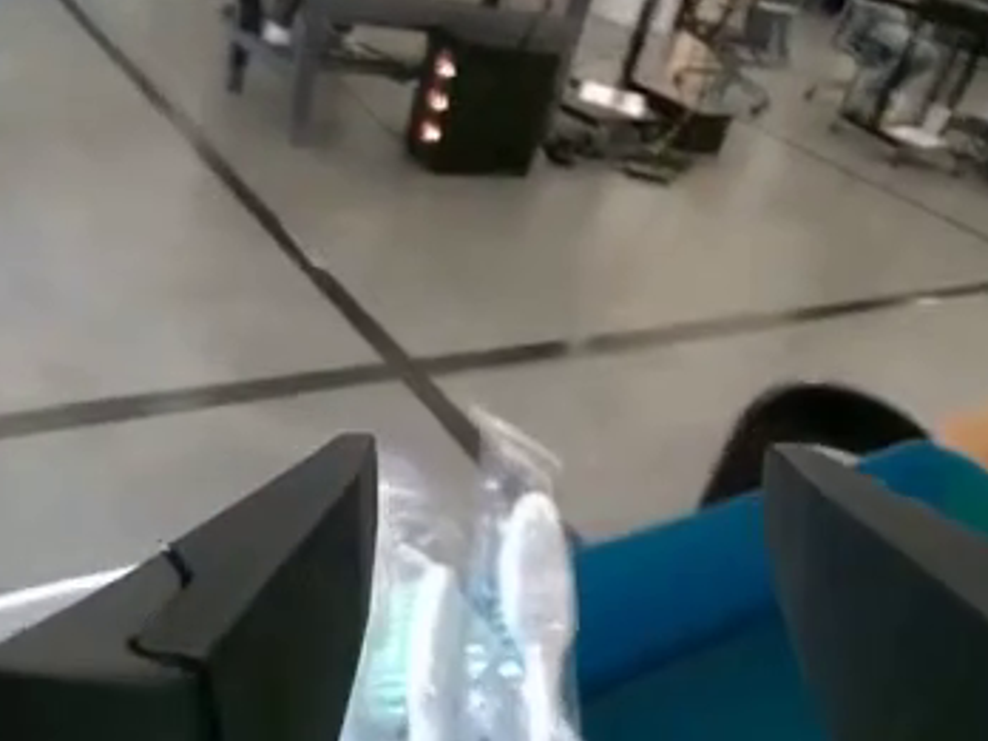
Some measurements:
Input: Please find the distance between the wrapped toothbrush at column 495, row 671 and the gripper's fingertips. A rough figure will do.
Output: 7 centimetres
